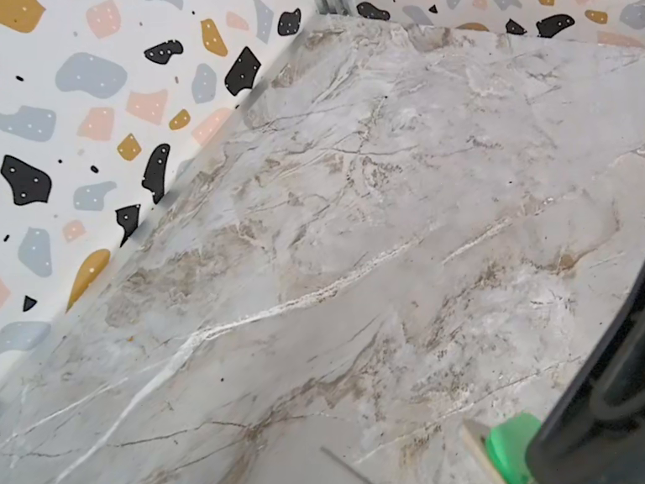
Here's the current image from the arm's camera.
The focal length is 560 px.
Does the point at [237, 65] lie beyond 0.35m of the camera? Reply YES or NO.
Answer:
YES
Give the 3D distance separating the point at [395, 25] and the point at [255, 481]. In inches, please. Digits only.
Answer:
19.4
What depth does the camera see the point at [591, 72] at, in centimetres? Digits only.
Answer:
52.3
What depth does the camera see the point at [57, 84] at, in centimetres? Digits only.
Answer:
54.7
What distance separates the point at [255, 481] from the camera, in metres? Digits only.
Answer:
0.393
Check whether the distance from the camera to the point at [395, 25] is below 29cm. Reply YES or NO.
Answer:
NO
